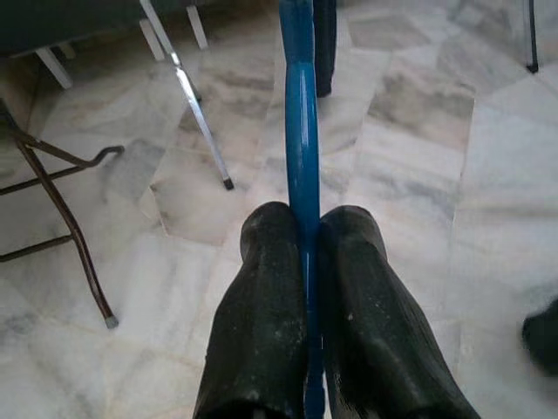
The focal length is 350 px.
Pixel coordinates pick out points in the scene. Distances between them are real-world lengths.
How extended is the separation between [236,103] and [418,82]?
60.4 centimetres

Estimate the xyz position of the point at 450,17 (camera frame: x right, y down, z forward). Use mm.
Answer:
(658, -736, 1340)

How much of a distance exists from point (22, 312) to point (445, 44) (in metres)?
1.533

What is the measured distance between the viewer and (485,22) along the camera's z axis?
4.239 feet

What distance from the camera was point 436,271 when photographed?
2.611 feet

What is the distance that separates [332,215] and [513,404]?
0.774 metres

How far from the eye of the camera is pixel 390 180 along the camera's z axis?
0.940 m

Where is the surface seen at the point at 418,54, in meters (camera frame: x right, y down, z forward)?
(0.491, -0.548, 1.234)

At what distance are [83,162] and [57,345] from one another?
436mm

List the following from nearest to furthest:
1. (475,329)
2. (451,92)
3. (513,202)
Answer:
1. (475,329)
2. (513,202)
3. (451,92)

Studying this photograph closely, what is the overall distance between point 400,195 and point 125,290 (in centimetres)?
73.0

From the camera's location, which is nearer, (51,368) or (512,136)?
(51,368)

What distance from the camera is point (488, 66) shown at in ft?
3.768

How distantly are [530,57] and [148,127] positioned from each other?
1.248 meters

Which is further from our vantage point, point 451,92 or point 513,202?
point 451,92

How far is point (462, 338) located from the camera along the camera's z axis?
712 millimetres

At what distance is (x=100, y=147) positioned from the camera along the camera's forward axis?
116.4 cm

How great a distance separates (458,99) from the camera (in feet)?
3.542

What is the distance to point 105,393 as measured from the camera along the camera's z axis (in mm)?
736

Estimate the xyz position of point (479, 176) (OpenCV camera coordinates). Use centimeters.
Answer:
(52.7, -8.8, 91.6)

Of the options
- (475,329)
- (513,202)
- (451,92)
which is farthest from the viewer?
(451,92)

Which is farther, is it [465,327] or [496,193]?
[496,193]

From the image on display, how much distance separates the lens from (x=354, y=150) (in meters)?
1.013
